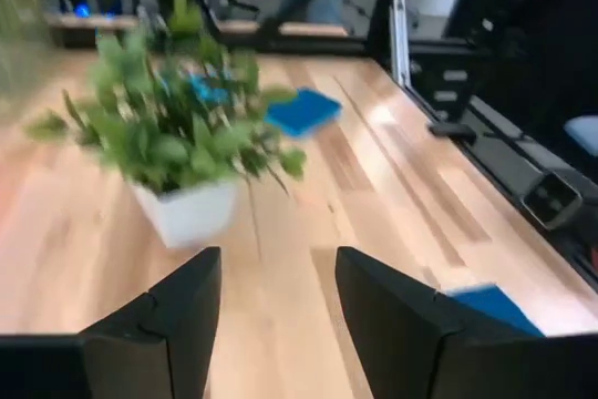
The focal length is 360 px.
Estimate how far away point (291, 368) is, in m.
0.23
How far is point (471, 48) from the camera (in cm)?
67.2
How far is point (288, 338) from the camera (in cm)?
24.3
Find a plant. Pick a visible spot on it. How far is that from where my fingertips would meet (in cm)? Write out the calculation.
Where the fingertips would meet: pixel (281, 265), depth ~ 11.0 cm
Plant: pixel (171, 122), depth ~ 22.5 cm
Forward = object depth - fingertip depth = 22.5 - 11.0 = 11.5 cm
Right of the fingertips ~ -5.9 cm
Down from the fingertips ~ -6.9 cm
Straight-line distance = sqrt(forward**2 + right**2 + down**2) = sqrt(11.5**2 + (-5.9)**2 + (-6.9)**2) = 14.7 cm
